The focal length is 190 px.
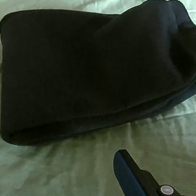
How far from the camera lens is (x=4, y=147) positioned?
5.73 inches

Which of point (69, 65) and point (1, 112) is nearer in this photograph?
point (1, 112)

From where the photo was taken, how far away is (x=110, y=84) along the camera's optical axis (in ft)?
0.50

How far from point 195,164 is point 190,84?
0.264 ft

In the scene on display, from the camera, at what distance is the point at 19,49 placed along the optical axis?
15.2cm

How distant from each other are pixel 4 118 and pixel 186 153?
6.97 inches

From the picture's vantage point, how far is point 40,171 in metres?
0.14

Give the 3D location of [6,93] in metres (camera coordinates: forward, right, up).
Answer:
(0.130, -0.068, 0.004)

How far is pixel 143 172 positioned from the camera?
0.296 ft

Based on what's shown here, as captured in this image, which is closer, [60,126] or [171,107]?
[60,126]

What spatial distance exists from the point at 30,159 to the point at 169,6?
223 mm

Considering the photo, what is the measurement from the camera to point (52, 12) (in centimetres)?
18.7

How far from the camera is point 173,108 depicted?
219mm

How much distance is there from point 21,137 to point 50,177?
4.2cm

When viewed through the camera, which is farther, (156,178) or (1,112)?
(156,178)

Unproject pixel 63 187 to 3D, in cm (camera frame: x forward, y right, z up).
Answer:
(13.6, -2.4, -7.0)

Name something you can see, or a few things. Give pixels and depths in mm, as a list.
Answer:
- dark pants (84, 72): 153 mm

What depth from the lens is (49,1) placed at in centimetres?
34.3
